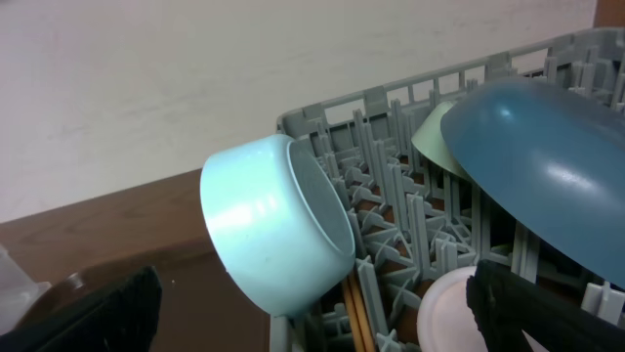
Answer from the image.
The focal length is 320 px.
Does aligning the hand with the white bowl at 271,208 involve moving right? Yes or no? no
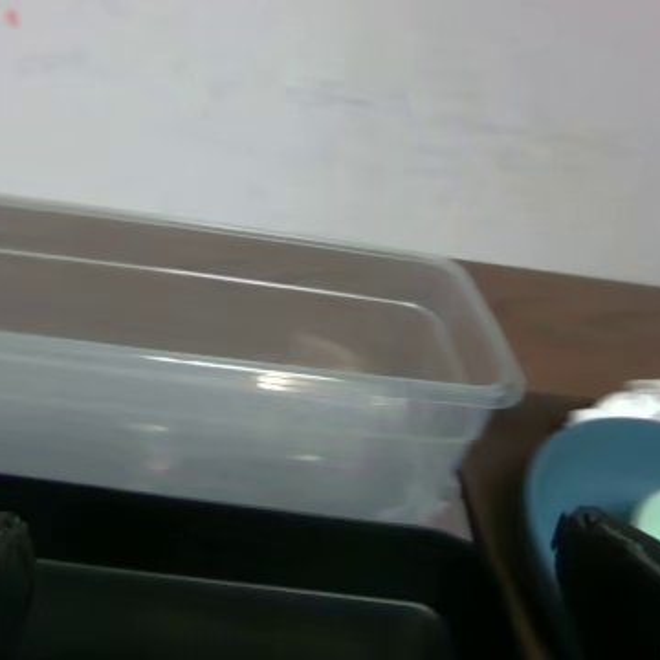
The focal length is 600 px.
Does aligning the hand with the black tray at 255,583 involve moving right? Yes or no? no
